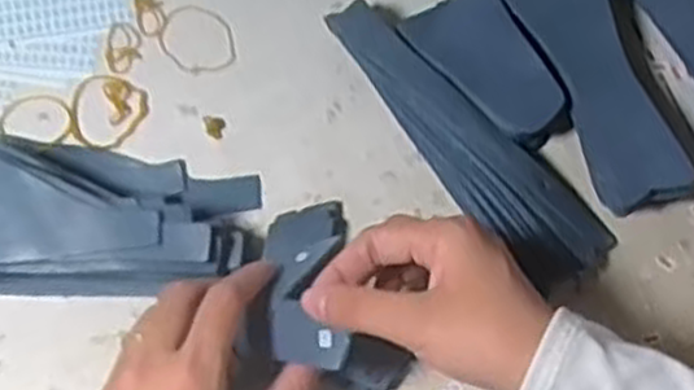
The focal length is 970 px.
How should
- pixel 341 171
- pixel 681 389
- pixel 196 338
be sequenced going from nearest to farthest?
pixel 681 389 → pixel 196 338 → pixel 341 171

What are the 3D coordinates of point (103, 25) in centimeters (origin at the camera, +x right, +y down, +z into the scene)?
(-13.0, -9.1, 55.0)

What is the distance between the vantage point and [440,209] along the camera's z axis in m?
0.506

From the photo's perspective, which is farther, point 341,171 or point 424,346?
point 341,171

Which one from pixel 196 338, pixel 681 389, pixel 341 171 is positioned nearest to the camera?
pixel 681 389

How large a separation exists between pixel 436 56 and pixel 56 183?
0.195 metres

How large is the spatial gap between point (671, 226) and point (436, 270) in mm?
159

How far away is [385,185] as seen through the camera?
510mm

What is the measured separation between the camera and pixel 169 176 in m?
0.520

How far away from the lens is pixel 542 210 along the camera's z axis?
0.476m

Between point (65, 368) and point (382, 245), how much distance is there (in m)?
0.181

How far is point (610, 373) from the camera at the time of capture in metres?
0.356

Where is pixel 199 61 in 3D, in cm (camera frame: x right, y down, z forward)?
(-7.9, -7.2, 54.3)

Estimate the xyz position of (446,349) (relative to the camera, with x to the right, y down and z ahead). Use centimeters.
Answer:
(4.0, 6.1, 38.2)

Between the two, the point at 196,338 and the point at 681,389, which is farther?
the point at 196,338

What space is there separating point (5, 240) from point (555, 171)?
0.885 ft

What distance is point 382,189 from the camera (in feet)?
1.672

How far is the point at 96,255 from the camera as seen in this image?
0.464 m

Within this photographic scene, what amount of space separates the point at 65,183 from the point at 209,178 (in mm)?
74

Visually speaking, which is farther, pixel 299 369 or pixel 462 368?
pixel 299 369

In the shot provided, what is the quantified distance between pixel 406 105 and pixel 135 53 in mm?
153

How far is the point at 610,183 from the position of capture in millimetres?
472

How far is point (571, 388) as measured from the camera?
14.18 inches
